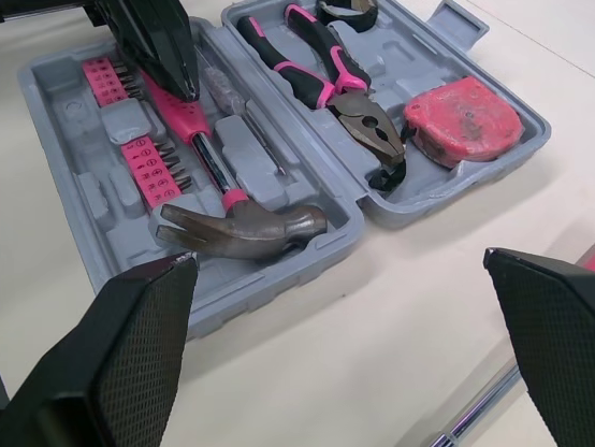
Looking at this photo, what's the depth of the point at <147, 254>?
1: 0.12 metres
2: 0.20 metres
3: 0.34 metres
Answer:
2: 0.20 metres
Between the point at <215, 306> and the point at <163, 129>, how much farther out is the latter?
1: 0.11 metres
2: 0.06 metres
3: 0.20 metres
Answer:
2: 0.06 metres
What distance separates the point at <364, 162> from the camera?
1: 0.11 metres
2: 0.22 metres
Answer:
2: 0.22 metres
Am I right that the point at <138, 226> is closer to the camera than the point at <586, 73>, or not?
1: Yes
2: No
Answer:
1: Yes
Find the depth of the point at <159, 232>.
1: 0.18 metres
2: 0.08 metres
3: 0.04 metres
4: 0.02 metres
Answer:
1: 0.18 metres
